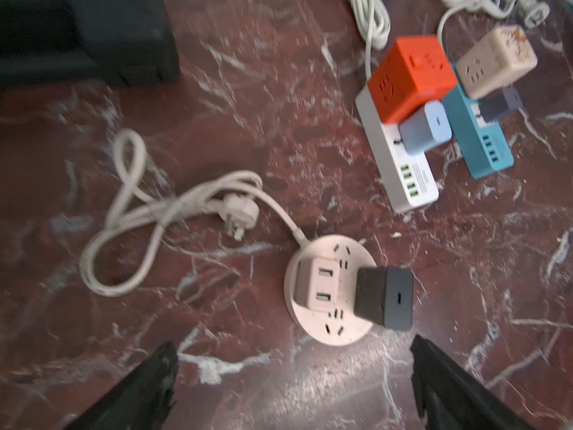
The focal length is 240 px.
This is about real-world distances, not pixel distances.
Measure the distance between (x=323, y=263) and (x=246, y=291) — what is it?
9.5 centimetres

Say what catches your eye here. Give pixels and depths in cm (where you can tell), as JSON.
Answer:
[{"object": "pale cord", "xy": [86, 261]}, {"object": "round pink socket", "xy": [328, 327], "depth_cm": 23.2}, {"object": "orange cube adapter", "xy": [412, 78], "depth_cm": 23.6}]

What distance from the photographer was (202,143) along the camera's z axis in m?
0.269

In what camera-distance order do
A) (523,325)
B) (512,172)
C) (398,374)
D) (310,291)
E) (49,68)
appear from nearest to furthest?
(310,291), (49,68), (398,374), (523,325), (512,172)

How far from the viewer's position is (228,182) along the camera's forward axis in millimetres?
244

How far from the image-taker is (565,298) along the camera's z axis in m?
0.345

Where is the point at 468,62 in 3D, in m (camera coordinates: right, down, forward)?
(0.250, -0.196, 0.321)

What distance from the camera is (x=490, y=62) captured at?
11.64 inches

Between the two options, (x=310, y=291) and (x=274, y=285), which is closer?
(x=310, y=291)

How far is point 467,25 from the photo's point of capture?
417 mm

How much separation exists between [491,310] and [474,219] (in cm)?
11.6

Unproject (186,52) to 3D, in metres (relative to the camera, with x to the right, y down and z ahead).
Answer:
(-0.117, -0.177, 0.285)

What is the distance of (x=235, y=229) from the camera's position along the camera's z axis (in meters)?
0.250

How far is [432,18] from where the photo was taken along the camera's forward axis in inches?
15.66

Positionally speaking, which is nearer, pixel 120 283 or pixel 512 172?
pixel 120 283

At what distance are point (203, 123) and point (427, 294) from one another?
33.0cm

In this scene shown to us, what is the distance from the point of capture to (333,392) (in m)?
0.248

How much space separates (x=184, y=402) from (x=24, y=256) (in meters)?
0.183
